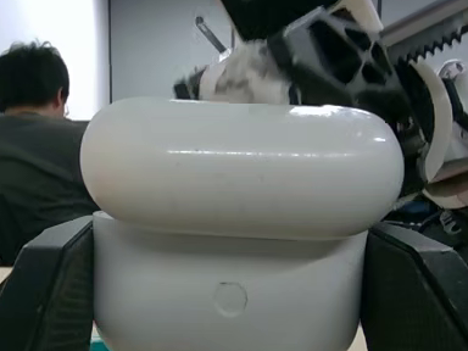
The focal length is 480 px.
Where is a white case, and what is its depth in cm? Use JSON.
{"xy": [238, 238], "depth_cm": 8.7}
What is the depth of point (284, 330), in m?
0.09
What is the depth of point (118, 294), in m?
0.09
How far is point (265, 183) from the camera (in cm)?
7.7
